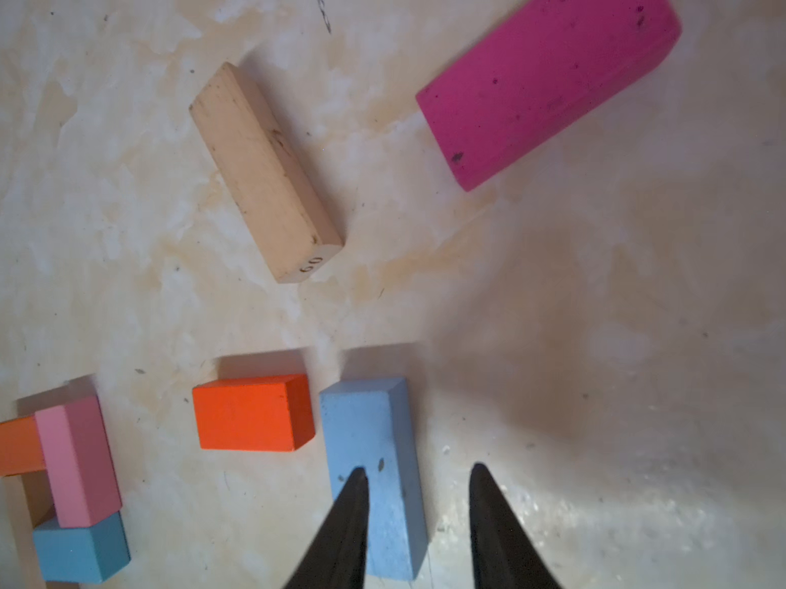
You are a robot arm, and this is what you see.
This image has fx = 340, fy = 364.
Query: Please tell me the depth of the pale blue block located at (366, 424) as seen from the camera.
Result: 0.112m
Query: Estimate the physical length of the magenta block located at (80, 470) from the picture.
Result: 0.059m
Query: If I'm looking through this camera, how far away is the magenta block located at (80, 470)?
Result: 0.174m
